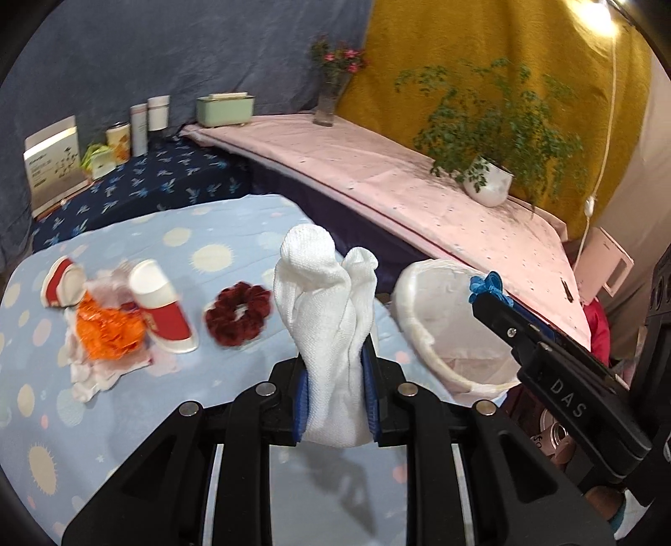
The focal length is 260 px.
Prompt: How far is point (539, 298) to the bin at (440, 319) in inches? Just the number.
Response: 8.7

Prompt: Checking: how far is the red paper cup at (164, 310) from my camera right now in inches? Just the number.
Response: 7.6

Prompt: Is distance camera to the potted plant at (489, 180) smaller than 60 in?
Response: yes

Prompt: Give the depth of the dark red scrunchie at (239, 310) relative to the camera. (Unit: inches) Just the number.
Response: 10.8

Prompt: Compare the flower vase at (331, 100) with the bin at (440, 319): which one is closer to the camera?
Response: bin

Prompt: Measure how much further back the pink-covered ledge at (399, 180) is relative to the white glove at (331, 302). (Unit: inches) Just the number.
Response: 21.2

